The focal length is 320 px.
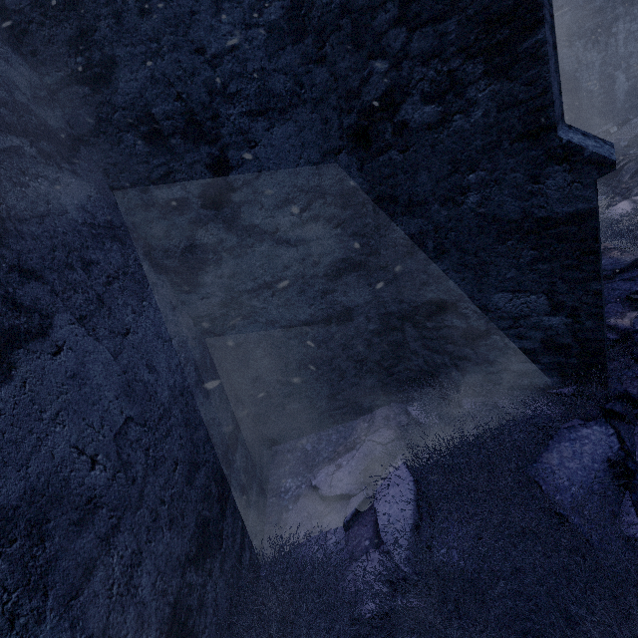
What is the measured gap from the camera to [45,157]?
7.06ft

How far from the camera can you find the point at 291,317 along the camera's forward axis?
3.33m

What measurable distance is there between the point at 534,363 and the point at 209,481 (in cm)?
289

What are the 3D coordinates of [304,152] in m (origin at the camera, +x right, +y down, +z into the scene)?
(-0.12, -1.43, 2.72)

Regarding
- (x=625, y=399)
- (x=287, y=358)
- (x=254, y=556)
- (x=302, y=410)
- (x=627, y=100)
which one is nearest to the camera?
(x=625, y=399)

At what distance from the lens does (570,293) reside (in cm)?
234

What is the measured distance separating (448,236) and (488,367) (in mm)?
1335

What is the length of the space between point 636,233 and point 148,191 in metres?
6.62

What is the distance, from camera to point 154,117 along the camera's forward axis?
101 inches

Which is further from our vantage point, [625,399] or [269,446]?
[269,446]

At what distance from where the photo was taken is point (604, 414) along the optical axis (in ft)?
7.79

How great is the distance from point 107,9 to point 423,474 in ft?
13.8

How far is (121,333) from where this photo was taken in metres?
2.21

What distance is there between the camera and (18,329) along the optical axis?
1.54m

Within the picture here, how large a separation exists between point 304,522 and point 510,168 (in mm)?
3305

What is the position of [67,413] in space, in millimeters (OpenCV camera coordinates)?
(-1277, 478, 1618)

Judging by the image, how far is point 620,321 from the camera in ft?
10.3

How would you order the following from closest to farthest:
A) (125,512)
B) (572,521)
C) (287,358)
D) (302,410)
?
(125,512), (572,521), (287,358), (302,410)

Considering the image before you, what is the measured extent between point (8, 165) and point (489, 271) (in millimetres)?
3285

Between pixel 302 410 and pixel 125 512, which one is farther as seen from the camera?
pixel 302 410

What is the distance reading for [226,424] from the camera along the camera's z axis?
10.3 ft

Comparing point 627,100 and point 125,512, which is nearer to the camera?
point 125,512

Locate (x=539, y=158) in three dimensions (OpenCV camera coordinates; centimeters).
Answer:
(141, -103, 204)
